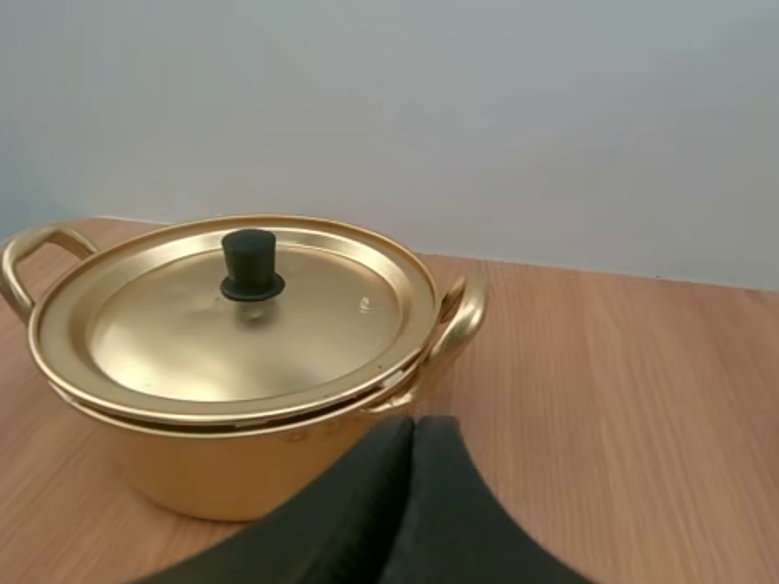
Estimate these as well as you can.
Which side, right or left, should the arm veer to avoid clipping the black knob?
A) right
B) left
A
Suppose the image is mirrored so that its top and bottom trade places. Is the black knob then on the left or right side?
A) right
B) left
B
